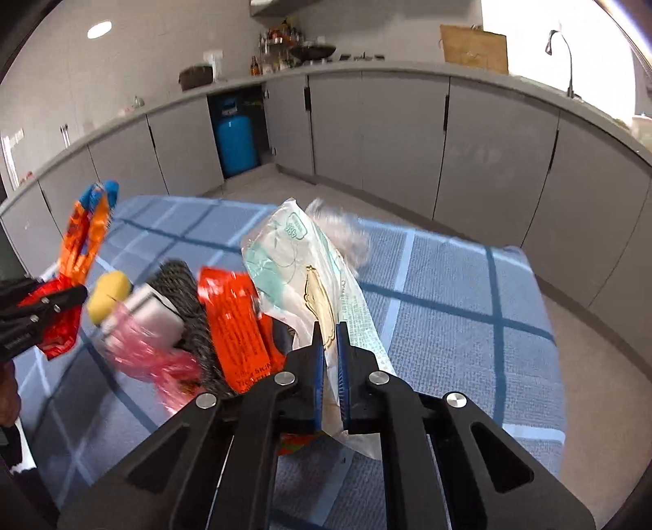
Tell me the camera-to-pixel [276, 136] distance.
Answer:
about 157.3 centimeters
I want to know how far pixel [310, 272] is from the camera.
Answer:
about 12.8 centimeters
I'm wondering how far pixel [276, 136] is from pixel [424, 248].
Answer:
about 165.2 centimeters
